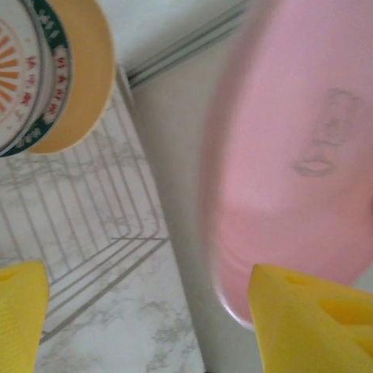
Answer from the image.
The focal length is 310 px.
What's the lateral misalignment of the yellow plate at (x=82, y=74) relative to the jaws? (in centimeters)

left: 7.2

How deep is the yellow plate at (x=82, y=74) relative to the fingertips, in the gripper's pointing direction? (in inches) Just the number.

10.4

